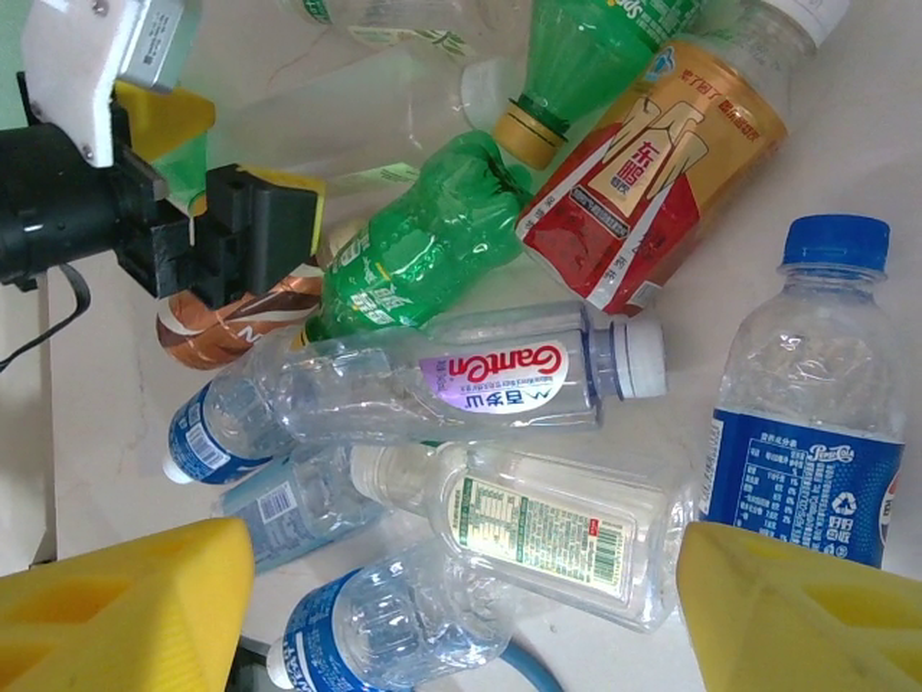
Query: If a depth image from this camera shows near things brighter, would the white barcode label near column 277, row 503 appear brighter than the blue-capped bottle near column 808, row 424?
[A] no
[B] yes
Result: A
Query: In a mirrored copy of this image, which would be further left, the blue-capped bottle near column 808, row 424 or the green-white label near column 510, row 526?
[A] the blue-capped bottle
[B] the green-white label
Result: A
Query: If a detector's box for the white barcode label near column 277, row 503 landed squarely on the green-white label near column 510, row 526, is the box displaced to the left or right of where it belongs?
[A] right
[B] left
Result: A
Query: To stretch a string straight from the camera to one object, which needs the shorter string, the white barcode label near column 277, row 503 or the blue-capped bottle near column 808, row 424?
[A] the white barcode label
[B] the blue-capped bottle
Result: B
Query: Packing a shelf left to right in the order shown in the photo, does the white barcode label near column 277, row 503 go in before or after the blue-capped bottle near column 808, row 424?
[A] after
[B] before
Result: B
